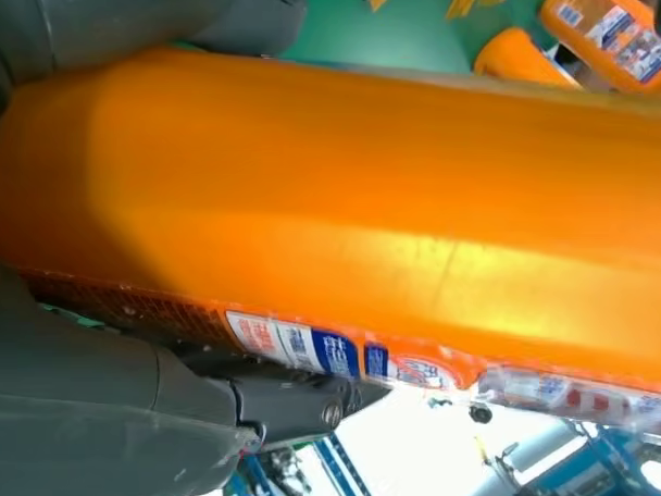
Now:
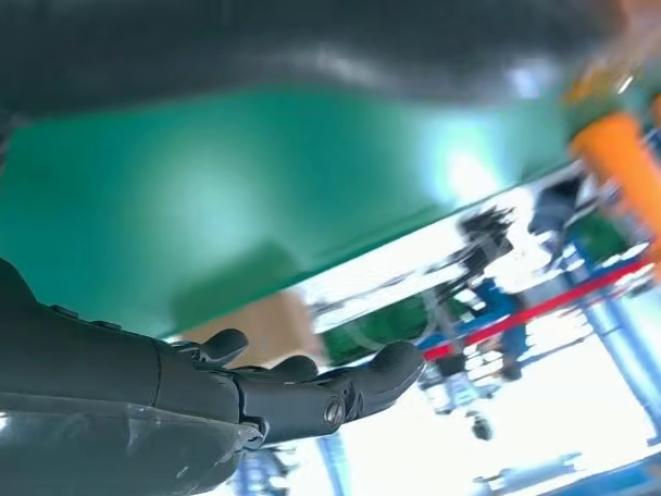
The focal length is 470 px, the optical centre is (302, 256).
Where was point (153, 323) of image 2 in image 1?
hidden
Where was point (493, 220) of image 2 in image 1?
hidden
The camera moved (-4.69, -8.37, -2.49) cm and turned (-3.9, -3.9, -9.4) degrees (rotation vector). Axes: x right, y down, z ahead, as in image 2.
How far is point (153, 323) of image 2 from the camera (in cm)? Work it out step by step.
Same point in image 1: hidden, so can't triangulate
Estimated depth ≈ 77.9 cm
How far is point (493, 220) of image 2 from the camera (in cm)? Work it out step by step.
Same point in image 1: hidden, so can't triangulate
Estimated depth ≈ 91.3 cm
